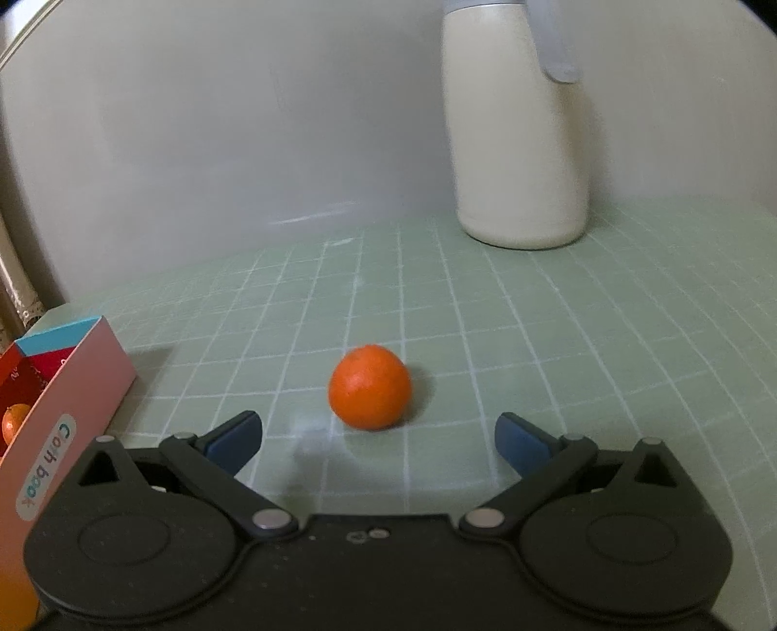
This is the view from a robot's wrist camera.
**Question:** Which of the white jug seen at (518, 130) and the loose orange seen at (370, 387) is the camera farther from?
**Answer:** the white jug

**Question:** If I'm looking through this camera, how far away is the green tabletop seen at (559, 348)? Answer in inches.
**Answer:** 7.3 in

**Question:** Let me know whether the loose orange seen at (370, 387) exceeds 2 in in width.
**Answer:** nope

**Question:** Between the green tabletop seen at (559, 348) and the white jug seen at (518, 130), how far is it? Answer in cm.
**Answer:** 16.1 cm

